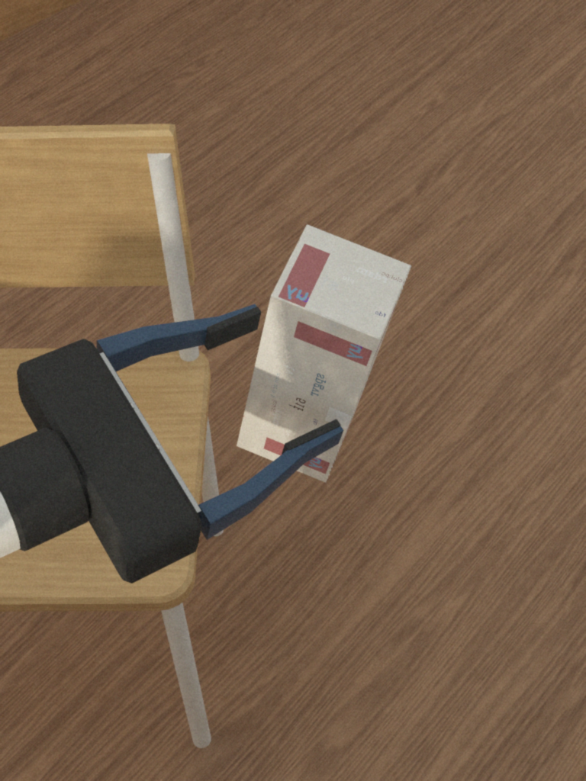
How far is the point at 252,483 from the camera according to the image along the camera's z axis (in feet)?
2.359

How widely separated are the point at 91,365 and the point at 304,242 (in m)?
0.159

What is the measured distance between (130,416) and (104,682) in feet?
3.893

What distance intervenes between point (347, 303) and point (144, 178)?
2.419 feet

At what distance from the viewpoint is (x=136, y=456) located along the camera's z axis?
0.702 m

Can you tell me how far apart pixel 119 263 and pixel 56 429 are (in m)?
0.808

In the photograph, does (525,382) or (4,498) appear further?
(525,382)

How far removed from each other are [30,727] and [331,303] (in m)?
1.277

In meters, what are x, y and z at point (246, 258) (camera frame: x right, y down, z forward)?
(-0.100, -0.281, 2.413)

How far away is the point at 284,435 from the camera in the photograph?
81.7 cm

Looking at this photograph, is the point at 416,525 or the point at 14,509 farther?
the point at 416,525

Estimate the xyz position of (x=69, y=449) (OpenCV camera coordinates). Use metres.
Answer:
(-0.138, 0.037, 0.699)

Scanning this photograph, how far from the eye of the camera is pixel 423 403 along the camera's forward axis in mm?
2143

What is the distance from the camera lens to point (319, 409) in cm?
77.4

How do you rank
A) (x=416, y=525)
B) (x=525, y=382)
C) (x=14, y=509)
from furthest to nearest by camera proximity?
(x=525, y=382) > (x=416, y=525) > (x=14, y=509)

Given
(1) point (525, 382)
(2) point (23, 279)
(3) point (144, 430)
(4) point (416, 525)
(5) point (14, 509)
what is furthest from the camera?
(1) point (525, 382)

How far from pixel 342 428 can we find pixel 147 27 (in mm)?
2483

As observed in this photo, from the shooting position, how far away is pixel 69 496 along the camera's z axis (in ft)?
2.242

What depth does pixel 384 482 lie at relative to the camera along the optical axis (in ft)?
6.658

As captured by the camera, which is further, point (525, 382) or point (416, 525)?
point (525, 382)

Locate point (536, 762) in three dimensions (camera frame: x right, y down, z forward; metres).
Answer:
(0.365, 0.557, 1.694)

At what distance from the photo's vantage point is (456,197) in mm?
2518

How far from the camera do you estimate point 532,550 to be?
1930mm
